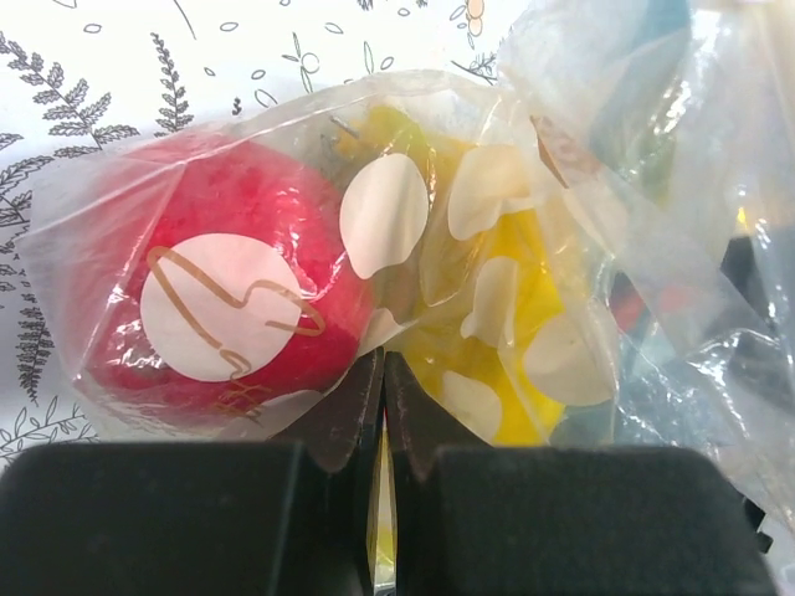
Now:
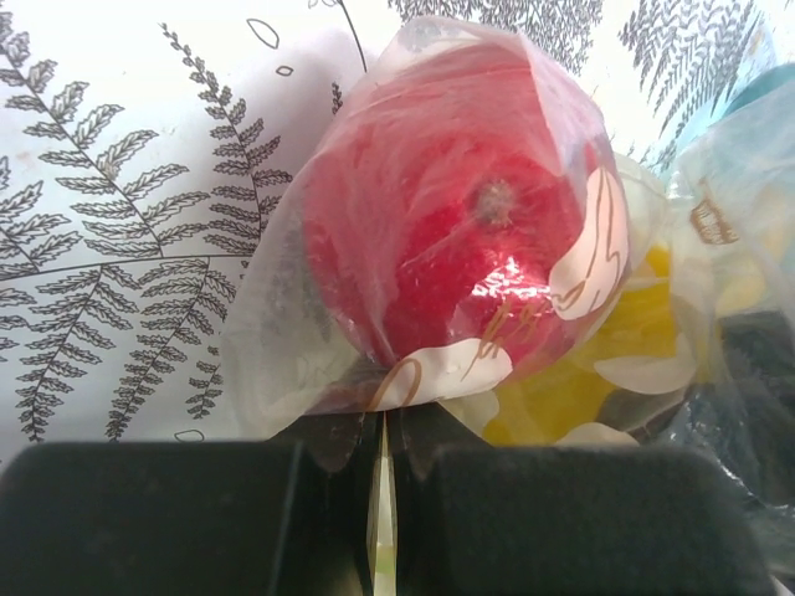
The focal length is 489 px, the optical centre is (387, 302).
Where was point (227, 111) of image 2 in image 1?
[44, 76]
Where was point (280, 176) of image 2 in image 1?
[122, 131]
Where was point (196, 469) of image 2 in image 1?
on the gripper
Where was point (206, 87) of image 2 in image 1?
[13, 56]
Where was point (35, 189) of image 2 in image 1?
out of view
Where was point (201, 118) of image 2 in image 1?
[18, 87]
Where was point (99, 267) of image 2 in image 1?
out of view
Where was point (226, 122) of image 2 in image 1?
[46, 86]
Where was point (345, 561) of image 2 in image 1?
on the gripper
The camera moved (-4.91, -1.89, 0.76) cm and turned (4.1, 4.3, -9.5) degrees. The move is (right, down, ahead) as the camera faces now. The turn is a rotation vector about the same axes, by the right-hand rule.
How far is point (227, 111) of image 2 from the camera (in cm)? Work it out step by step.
Same point in image 1: (44, 76)
Lens distortion: small
Without the rotation = (44, 76) rotated by (-4.1, -4.3, 9.5) degrees = (41, 49)
Parallax in x = 41 − 227 = -186 px
Pixels from centre = 41 − 387 = -346 px
Depth = (focal length × move right − pixels from centre × move ahead) / parallax = (489 × (-4.91) − (-346) × 0.76) / (-186) = (-2400.99 − (-262.96)) / (-186) = -2138.03 / (-186) = 11.5 cm
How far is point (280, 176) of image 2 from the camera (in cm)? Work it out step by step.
Same point in image 1: (122, 131)
Lens distortion: small
Without the rotation = (122, 131) rotated by (-4.1, -4.3, 9.5) degrees = (110, 118)
Parallax in x = 110 − 280 = -170 px
Pixels from centre = 110 − 387 = -277 px
Depth = (focal length × move right − pixels from centre × move ahead) / parallax = (489 × (-4.91) − (-277) × 0.76) / (-170) = (-2400.99 − (-210.52)) / (-170) = -2190.47 / (-170) = 12.9 cm
